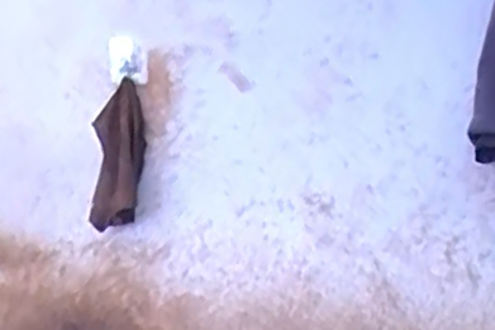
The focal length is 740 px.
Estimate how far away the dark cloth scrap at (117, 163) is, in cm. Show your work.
Edge pixels: (124, 77), (118, 225)
Actual span ~ 28.7 cm
Span in the image = sqrt((124 - 118)**2 + (225 - 77)**2) = 148 px
Depth = focal length * actual span / span in the image = 740 * 28.7 / 148 = 143.5 cm
